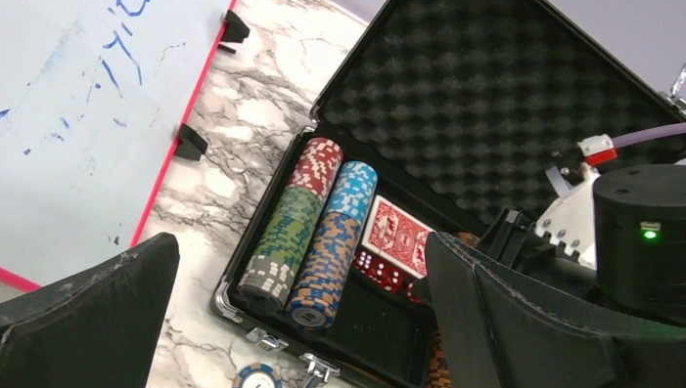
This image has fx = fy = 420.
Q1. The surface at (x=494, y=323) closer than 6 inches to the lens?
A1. Yes.

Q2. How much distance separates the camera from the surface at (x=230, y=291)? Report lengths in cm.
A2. Approximately 31.9 centimeters.

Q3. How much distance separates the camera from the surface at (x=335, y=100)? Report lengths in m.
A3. Approximately 0.421 meters.

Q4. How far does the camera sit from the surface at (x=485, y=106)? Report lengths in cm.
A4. Approximately 40.2 centimeters.

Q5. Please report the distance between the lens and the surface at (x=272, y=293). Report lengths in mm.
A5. Approximately 315 millimeters.

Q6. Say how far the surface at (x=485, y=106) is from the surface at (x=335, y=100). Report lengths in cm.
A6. Approximately 14.4 centimeters.

